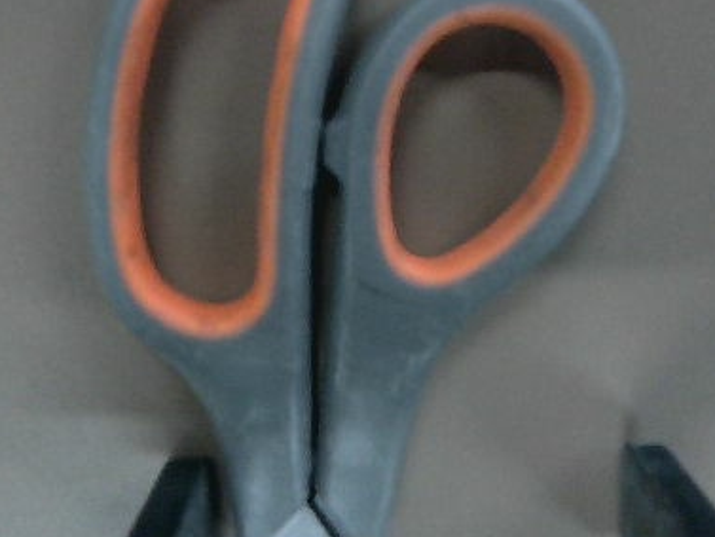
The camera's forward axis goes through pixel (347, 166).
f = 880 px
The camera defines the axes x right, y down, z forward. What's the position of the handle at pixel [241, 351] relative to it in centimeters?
[-1.6, 2.8, 13.5]
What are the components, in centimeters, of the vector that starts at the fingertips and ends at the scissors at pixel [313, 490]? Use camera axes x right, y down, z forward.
[-1.8, -0.5, -1.7]
